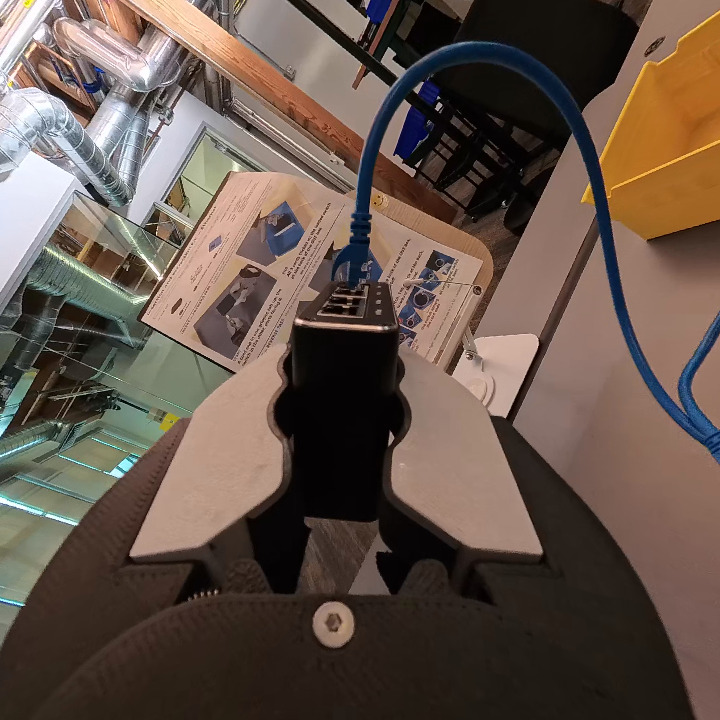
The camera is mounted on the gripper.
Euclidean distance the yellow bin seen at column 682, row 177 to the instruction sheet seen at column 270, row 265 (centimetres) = 45.3
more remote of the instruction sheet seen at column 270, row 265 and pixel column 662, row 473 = instruction sheet seen at column 270, row 265
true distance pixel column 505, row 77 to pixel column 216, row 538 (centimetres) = 117.9
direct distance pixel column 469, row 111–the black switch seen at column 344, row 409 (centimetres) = 276.2
